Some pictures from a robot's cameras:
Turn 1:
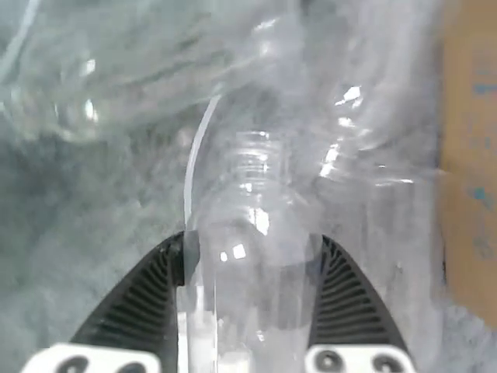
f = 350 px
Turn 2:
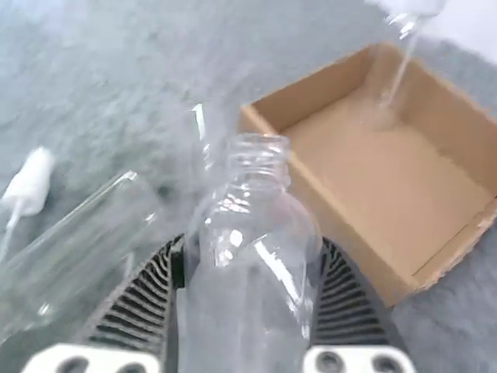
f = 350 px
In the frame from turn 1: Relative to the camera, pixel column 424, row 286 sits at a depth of 184mm.
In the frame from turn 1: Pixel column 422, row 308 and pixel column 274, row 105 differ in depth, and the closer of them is pixel column 274, row 105.
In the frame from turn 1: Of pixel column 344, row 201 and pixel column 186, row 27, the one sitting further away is pixel column 344, row 201.
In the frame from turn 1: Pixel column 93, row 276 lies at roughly 161mm from the camera.
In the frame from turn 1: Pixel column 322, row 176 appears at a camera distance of 166mm.
